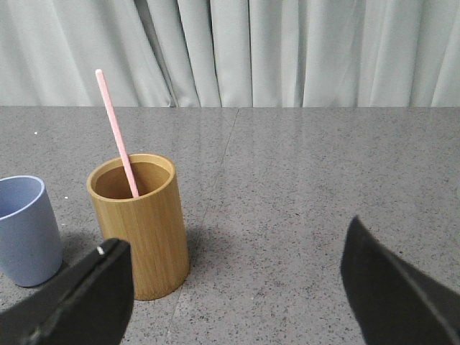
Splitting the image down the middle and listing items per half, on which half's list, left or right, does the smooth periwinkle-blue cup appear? left
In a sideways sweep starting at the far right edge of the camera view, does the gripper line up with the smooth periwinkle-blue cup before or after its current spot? after
